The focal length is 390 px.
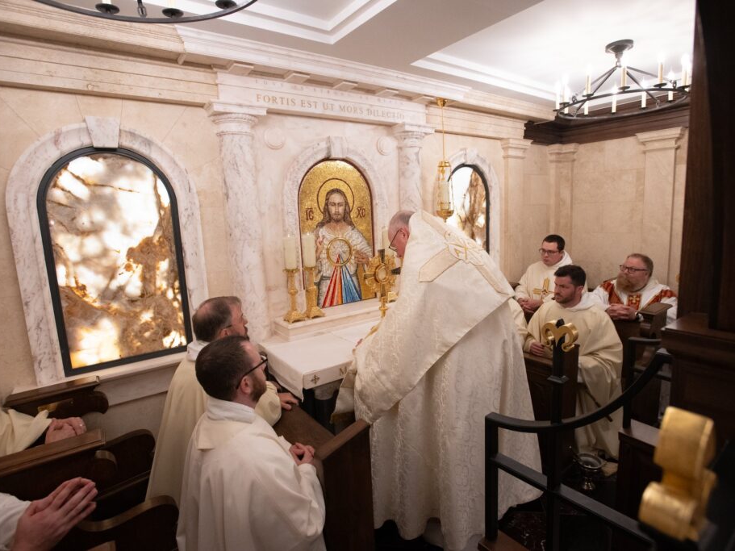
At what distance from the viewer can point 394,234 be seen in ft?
10.0

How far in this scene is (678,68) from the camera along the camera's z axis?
18.3ft

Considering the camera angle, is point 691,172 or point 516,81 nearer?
point 691,172

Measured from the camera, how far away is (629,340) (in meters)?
1.96

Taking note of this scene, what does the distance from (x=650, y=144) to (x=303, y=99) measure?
6095 mm

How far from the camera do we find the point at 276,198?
14.3ft

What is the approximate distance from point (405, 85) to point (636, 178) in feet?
16.3

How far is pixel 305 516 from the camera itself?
174 cm

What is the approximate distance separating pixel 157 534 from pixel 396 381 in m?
1.68

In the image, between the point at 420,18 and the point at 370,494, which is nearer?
the point at 370,494

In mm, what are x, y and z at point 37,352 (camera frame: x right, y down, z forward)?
(-2707, 630, 3298)

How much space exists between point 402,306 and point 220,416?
1.23m

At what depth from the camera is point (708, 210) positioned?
3.40 feet

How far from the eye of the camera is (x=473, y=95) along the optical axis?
5.52 m

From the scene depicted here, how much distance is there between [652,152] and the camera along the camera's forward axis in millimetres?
6654

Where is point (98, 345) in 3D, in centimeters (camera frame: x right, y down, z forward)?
(-243, 63, 361)

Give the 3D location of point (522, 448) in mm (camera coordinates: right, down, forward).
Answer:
(1127, 1254, 2812)

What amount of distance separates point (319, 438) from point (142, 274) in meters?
2.47

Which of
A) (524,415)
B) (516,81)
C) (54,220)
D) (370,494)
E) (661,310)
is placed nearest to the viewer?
(370,494)

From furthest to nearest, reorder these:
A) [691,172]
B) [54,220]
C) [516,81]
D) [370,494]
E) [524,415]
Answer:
[516,81], [54,220], [524,415], [370,494], [691,172]

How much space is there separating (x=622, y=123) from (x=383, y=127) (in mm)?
4874

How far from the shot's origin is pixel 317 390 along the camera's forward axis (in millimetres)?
3328

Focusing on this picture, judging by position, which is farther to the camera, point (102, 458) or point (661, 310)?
point (661, 310)
